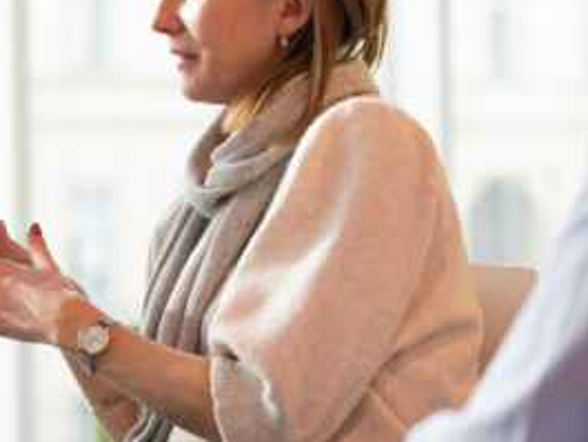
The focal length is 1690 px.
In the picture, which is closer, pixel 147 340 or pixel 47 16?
pixel 147 340

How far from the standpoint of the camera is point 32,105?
13.9 ft

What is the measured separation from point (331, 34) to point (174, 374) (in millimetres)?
492

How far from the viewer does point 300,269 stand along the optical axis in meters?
1.88

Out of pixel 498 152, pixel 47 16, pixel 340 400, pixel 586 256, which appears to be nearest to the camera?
pixel 586 256

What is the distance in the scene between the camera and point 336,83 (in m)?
2.11

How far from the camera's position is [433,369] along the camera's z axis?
1.95 meters

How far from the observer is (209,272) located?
2056 millimetres

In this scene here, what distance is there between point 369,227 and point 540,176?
3481mm

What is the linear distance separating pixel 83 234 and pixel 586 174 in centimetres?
344

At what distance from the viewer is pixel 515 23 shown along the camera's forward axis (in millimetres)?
5200

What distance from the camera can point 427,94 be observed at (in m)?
4.87

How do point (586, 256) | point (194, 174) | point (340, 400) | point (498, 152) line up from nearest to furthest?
point (586, 256) < point (340, 400) < point (194, 174) < point (498, 152)

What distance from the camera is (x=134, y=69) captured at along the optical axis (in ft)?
15.2

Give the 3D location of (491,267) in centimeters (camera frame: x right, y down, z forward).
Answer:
(26, 6, 230)

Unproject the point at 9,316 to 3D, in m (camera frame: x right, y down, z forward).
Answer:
(-0.34, 0.11, 1.99)

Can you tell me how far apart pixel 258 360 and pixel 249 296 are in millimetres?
97

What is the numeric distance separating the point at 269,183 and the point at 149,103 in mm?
2685

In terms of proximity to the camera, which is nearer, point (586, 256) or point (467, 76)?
point (586, 256)

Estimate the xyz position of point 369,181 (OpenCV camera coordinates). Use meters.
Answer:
(0.08, -0.04, 1.90)

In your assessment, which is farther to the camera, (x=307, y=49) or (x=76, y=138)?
(x=76, y=138)

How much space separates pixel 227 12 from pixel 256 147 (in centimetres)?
19

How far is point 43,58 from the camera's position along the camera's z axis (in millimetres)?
4354
